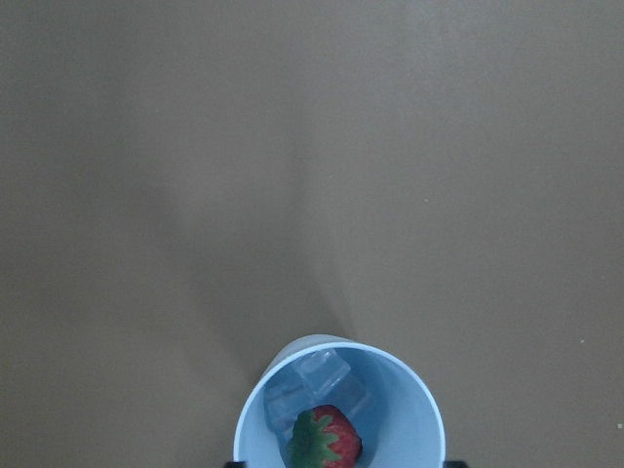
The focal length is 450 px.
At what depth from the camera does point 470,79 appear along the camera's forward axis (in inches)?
10.35

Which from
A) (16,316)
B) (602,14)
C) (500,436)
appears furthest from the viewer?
(602,14)

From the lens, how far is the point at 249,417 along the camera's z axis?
0.18 m

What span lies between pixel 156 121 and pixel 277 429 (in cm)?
17.3

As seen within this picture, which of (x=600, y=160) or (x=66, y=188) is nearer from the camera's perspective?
(x=66, y=188)

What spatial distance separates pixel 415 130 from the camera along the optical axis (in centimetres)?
25.8

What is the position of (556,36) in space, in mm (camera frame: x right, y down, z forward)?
(146, -120, 270)

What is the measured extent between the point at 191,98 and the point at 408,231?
13.9 cm

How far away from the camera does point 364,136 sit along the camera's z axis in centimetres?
25.5

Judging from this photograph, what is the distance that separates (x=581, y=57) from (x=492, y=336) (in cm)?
17.6

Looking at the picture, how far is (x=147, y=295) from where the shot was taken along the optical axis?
23.8 centimetres

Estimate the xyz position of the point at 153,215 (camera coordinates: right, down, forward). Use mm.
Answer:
(-84, -11, 240)

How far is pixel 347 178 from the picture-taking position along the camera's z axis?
252 mm

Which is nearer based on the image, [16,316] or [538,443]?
[16,316]

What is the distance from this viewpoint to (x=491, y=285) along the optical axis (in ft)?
0.84

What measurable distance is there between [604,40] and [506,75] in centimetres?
6.8

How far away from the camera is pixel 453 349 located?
25.3 cm

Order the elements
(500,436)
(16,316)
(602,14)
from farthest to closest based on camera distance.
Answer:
1. (602,14)
2. (500,436)
3. (16,316)

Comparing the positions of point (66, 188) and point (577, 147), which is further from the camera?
point (577, 147)

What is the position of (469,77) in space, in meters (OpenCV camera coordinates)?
(0.091, -0.092, 0.263)

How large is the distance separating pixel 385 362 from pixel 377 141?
0.13 metres

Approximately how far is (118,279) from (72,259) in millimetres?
25

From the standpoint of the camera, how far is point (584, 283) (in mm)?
263
